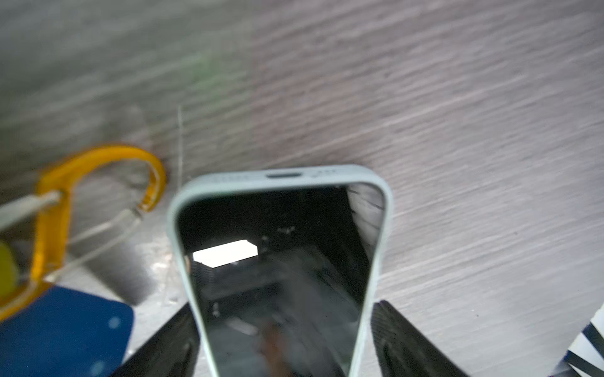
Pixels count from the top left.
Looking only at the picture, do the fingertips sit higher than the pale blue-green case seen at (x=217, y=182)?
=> no
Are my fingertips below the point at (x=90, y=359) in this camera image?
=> no
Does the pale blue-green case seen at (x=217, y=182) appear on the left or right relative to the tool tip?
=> left
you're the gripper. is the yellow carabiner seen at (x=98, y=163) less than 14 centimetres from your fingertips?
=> yes
